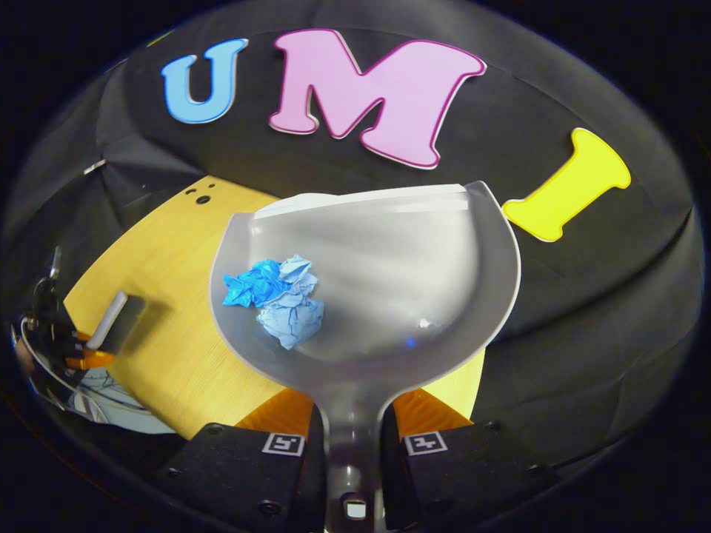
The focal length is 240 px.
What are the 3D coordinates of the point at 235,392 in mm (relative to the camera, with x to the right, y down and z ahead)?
(-222, 265, 337)

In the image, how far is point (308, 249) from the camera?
0.562 ft

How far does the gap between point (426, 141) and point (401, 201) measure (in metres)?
0.277

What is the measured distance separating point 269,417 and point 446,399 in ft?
1.520

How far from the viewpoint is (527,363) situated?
0.472 meters

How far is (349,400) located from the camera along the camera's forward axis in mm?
98

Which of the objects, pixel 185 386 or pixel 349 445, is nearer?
pixel 349 445

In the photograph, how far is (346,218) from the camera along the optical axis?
16.9 centimetres

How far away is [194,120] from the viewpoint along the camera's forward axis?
408mm

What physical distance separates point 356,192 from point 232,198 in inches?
17.60

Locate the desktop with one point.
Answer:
(169, 348)

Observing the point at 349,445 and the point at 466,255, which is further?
the point at 466,255

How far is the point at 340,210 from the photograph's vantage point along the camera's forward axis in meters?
0.170

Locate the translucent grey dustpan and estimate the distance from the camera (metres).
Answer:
(384,281), 0.156 metres

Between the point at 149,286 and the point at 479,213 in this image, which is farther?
the point at 149,286

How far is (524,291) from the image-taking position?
50.9cm

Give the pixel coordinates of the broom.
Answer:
[109, 318]

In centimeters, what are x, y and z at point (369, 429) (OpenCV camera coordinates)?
(0.7, 8.0, 7.9)

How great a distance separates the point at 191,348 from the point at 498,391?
722 mm

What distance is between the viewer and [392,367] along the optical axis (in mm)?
128
